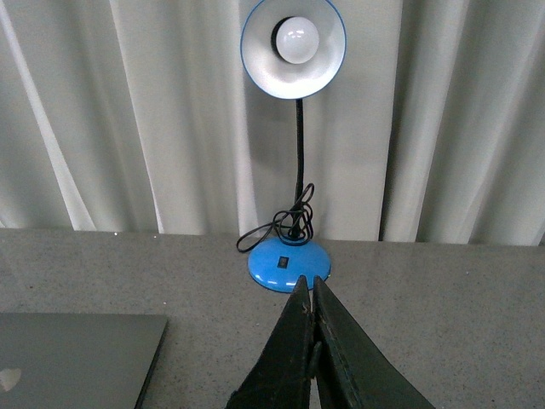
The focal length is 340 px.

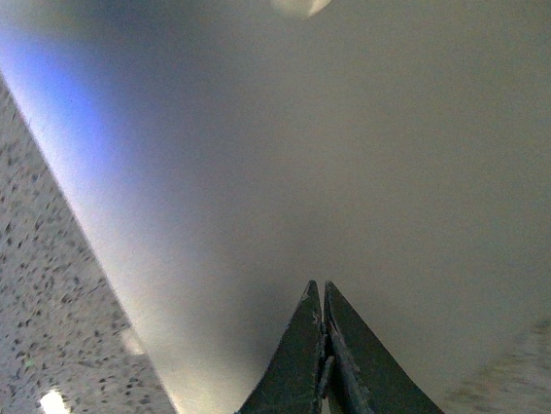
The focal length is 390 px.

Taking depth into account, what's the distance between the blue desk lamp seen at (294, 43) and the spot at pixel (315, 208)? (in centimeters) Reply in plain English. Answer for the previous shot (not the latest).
The blue desk lamp seen at (294, 43) and the spot at pixel (315, 208) sit about 31 centimetres from each other.
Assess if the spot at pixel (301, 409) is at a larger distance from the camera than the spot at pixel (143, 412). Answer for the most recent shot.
no
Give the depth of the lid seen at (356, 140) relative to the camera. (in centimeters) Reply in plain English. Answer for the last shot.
Measured from the camera, the lid seen at (356, 140) is 15 centimetres away.
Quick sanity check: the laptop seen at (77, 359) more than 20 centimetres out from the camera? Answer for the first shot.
yes
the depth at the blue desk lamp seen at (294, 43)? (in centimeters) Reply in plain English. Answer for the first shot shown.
The blue desk lamp seen at (294, 43) sits 38 centimetres from the camera.
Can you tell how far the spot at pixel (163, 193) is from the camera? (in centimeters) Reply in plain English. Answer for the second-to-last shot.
The distance between the camera and the spot at pixel (163, 193) comes out to 61 centimetres.
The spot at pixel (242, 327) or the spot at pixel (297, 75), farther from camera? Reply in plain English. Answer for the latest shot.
Out of the spot at pixel (242, 327) and the spot at pixel (297, 75), the one further from the camera is the spot at pixel (297, 75).
